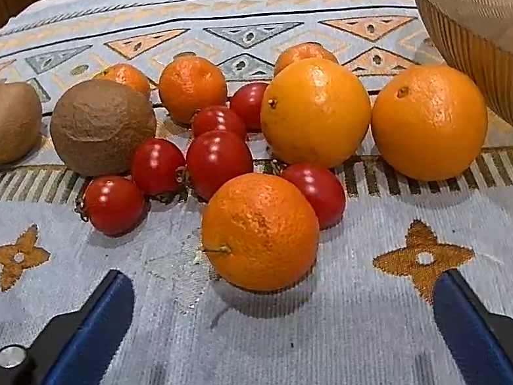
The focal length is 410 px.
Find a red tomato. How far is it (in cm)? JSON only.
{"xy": [218, 155], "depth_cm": 18.2}
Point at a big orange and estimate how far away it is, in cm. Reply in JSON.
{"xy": [258, 223], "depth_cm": 13.7}
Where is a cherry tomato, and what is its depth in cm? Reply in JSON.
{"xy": [312, 179], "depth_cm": 16.9}
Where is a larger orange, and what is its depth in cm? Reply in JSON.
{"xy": [429, 116], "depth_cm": 16.8}
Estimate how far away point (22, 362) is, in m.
0.063
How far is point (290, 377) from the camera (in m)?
0.131
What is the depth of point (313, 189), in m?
0.167
